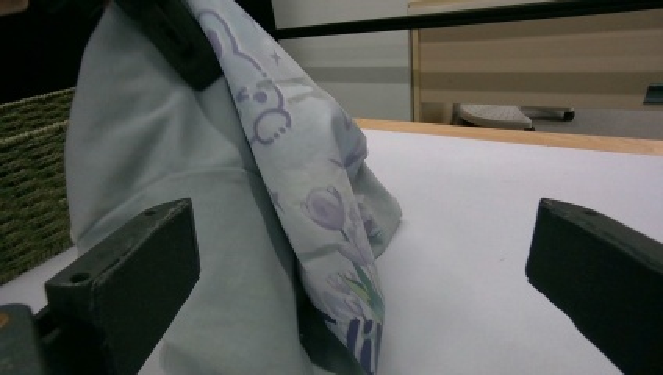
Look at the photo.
the spot at 200,360 range from camera:
6 inches
the spot at 554,47 z-depth:
47 inches
depth to the spot at 516,85:
52 inches
estimated 3D distance, the spot at 200,360 to the spot at 382,24:
49 inches
the spot at 573,113 camera range:
73 inches
line length the spot at 573,113 to the spot at 480,199:
78 inches
the spot at 516,85–the spot at 17,219 distance:
59 inches
